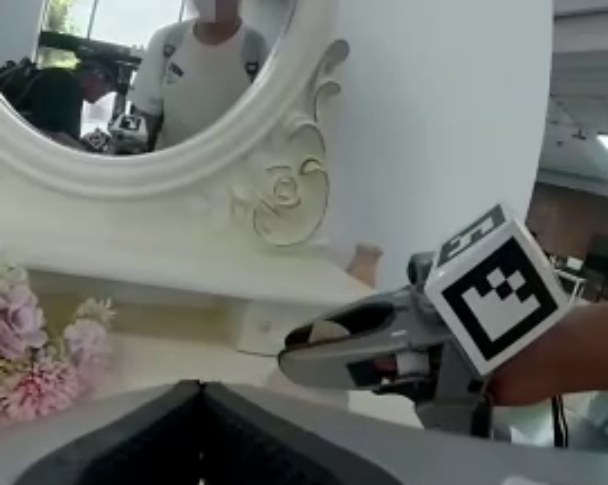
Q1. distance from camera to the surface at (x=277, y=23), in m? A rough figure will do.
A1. 0.42 m

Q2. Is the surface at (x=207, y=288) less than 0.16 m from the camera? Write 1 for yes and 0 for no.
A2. 0

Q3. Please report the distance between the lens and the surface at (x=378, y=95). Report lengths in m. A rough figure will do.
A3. 0.52 m

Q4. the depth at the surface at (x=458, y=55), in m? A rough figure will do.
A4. 0.61 m

